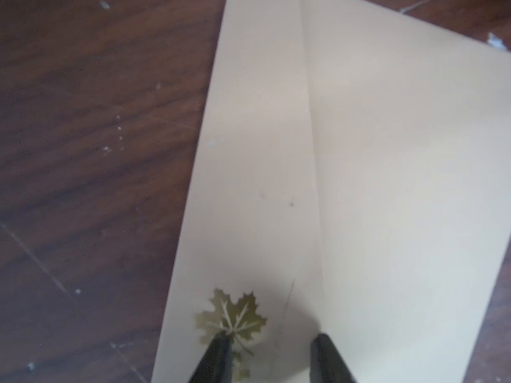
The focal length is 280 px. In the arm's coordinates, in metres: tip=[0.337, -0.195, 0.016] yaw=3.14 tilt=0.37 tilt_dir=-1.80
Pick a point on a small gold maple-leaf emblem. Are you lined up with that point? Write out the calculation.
Small gold maple-leaf emblem: pixel (231, 319)
Spot straight below the gripper: (267, 325)
Error right in the picture ≈ -0.012 m
Error up in the picture ≈ 0.004 m
Picture right, in the arm's axes = (cos(yaw), sin(yaw)) = (cos(3.14), sin(3.14)) = (-1.000, 0.002)
Picture up, in the arm's axes = (-sin(yaw), cos(yaw)) = (-0.002, -1.000)
Move = error right * picture right + error up * picture up = -0.012 * (-1.000, 0.002) + 0.004 * (-0.002, -1.000) = (0.012, -0.004) m
Goal = tip + move = (0.337, -0.195) + (0.012, -0.004) = (0.349, -0.199) m
Length of the move = sqrt(0.012^2 + (-0.004)^2) = 0.013 m
Lined up (within 0.02 m)? 0.013 < 0.02, so yes
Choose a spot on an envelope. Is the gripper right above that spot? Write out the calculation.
Envelope: pixel (410, 167)
Spot straight below the gripper: (267, 325)
Error right in the picture ≈ 0.047 m
Error up in the picture ≈ 0.050 m
Picture right, in the arm's axes = (cos(yaw), sin(yaw)) = (cos(3.14), sin(3.14)) = (-1.000, 0.002)
Picture up, in the arm's axes = (-sin(yaw), cos(yaw)) = (-0.002, -1.000)
Move = error right * picture right + error up * picture up = 0.047 * (-1.000, 0.002) + 0.050 * (-0.002, -1.000) = (-0.047, -0.050) m
Goal = tip + move = (0.337, -0.195) + (-0.047, -0.050) = (0.290, -0.245) m
Length of the move = sqrt((-0.047)^2 + (-0.050)^2) = 0.069 m
Lined up (within 0.02 m)? 0.069 >= 0.02, so no
